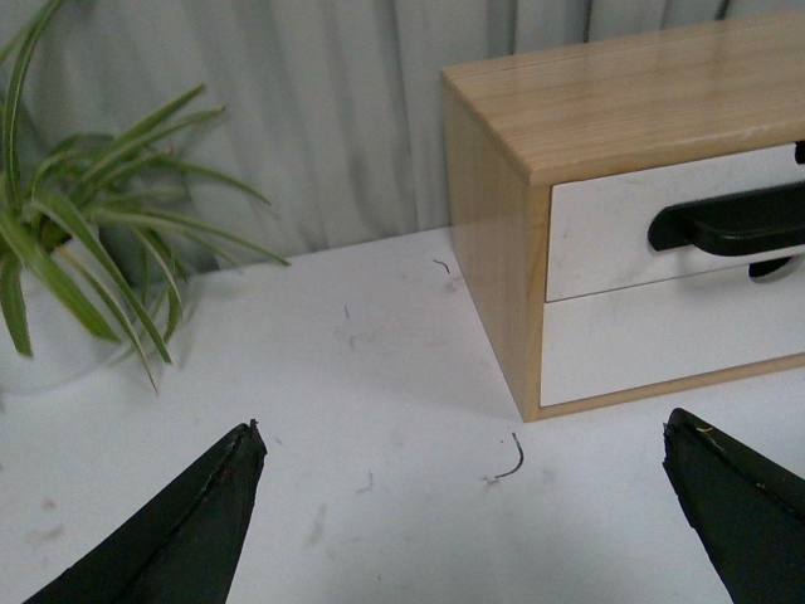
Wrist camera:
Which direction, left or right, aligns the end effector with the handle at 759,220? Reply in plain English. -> In this image, the handle at 759,220 sits on the gripper's right.
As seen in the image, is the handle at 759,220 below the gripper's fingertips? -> No.
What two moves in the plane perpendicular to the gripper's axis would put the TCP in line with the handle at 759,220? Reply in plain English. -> In the tool frame, pointing the fingers straight at the handle at 759,220 calls for a shift of 0.185 metres to the right and 0.024 metres down.
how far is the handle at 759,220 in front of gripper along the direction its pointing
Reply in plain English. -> The forward offset of the handle at 759,220 from the gripper's fingertips along the gripper's pointing direction is 0.180 metres.
